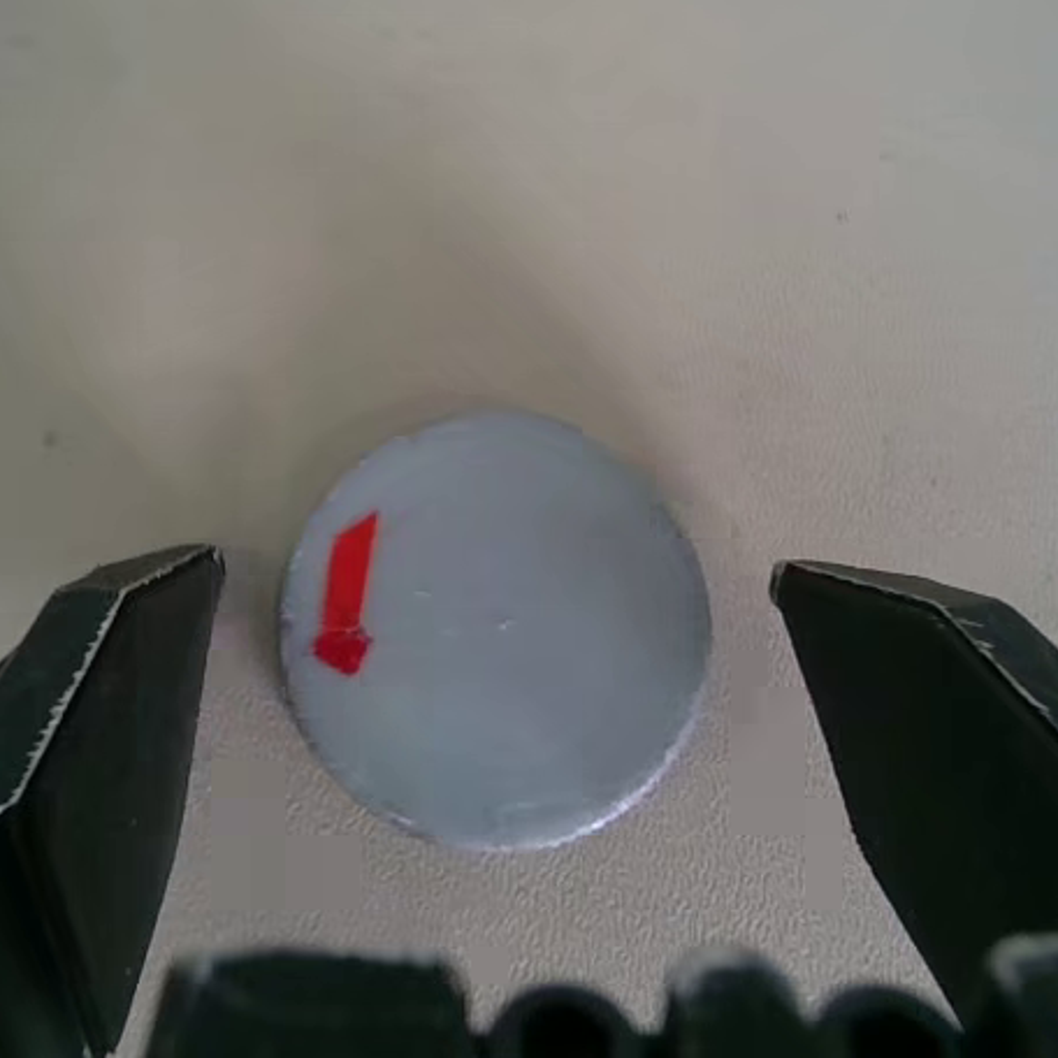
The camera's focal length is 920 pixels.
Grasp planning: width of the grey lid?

48 millimetres

